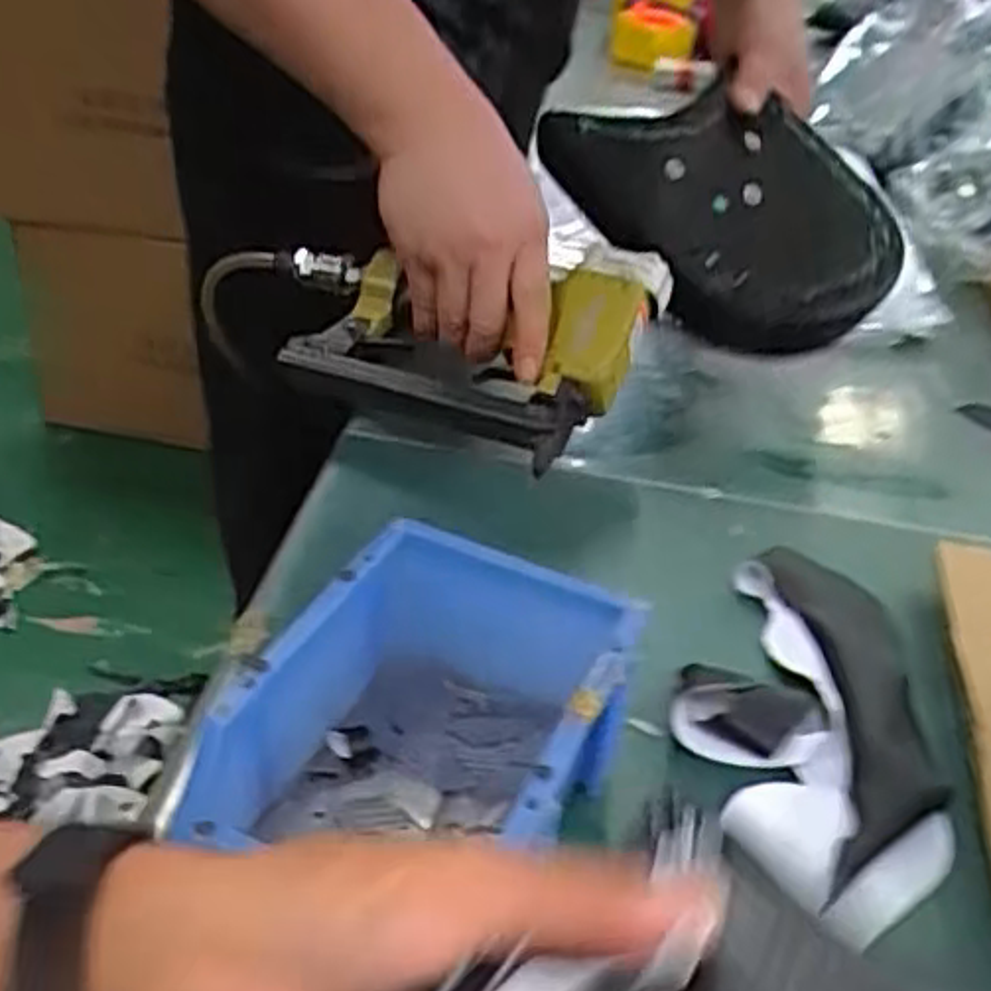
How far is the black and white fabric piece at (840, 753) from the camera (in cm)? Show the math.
Edges: (733, 572), (917, 907)
Actual span ≈ 17.3 cm
Apparent span = √((917 - 733)² + (907 - 572)²) = 382 px
Focal length ≈ 1110 px
Depth = focal length × actual span / apparent span = 1110 × 17.3 / 382 = 50.3 cm
